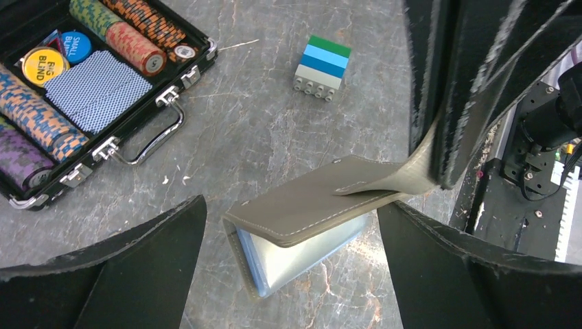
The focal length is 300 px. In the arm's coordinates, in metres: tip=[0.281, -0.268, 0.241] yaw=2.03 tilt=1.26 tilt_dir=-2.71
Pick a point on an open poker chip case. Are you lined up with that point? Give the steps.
Open poker chip case: at (138, 114)
Going straight down, the gripper lands at: (291, 202)
Error right in the picture: about -0.176 m
Error up in the picture: about 0.154 m
Picture right, in the arm's axes = (cos(yaw), sin(yaw)) = (cos(2.03), sin(2.03)) = (-0.443, 0.896)
Picture up, in the arm's axes = (-sin(yaw), cos(yaw)) = (-0.896, -0.443)
Move = error right * picture right + error up * picture up = -0.176 * (-0.443, 0.896) + 0.154 * (-0.896, -0.443) = (-0.060, -0.226) m
Goal = tip + move = (0.281, -0.268) + (-0.060, -0.226) = (0.221, -0.494) m
Length of the move = sqrt((-0.060)^2 + (-0.226)^2) = 0.234 m
Lined up (within 0.02 m)? 0.234 >= 0.02, so no
